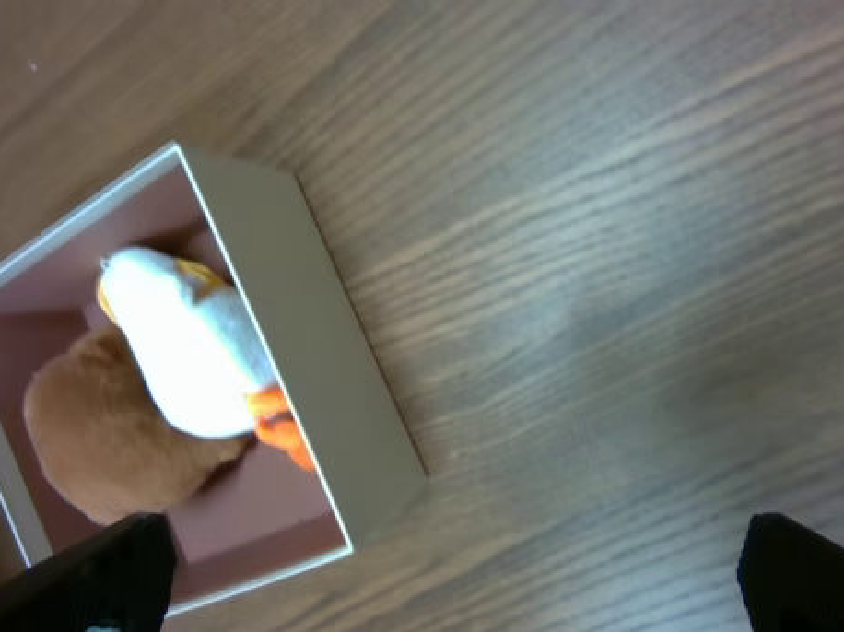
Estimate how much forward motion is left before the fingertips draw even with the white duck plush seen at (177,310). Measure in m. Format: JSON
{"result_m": 0.199}

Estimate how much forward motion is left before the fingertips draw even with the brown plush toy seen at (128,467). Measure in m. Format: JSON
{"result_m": 0.176}

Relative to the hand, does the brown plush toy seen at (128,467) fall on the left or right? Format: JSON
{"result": "left"}

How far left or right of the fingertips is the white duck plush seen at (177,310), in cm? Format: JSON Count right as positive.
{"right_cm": -13.5}

